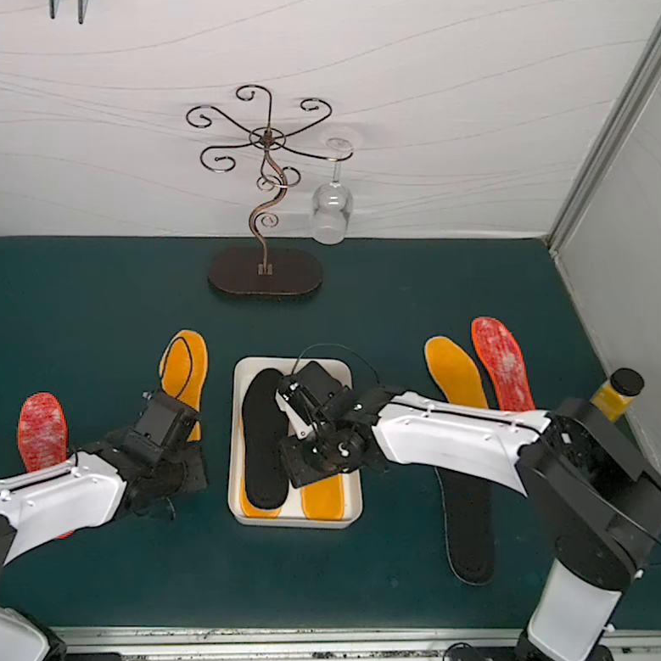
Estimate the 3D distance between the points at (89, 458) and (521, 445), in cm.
41.6
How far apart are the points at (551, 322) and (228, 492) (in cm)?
67.1
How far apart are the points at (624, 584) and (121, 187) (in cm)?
97.5
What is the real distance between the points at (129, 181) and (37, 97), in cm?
21.4
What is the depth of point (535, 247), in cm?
127.1
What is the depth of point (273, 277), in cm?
117.8
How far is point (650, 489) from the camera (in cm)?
50.4
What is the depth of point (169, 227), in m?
1.268
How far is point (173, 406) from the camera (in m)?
0.722
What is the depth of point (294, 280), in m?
1.178
